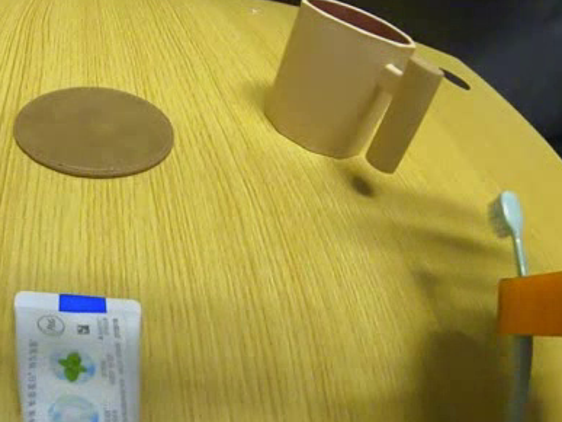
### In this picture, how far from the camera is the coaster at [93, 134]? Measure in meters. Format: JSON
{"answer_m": 0.237}

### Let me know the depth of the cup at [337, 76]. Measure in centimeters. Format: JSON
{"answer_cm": 26.2}

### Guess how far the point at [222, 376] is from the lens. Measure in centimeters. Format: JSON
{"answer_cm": 16.6}

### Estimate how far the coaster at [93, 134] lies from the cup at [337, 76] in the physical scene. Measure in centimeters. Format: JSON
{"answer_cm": 14.4}

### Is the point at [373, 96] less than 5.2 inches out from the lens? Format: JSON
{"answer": false}

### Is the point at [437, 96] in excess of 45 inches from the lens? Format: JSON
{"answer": false}

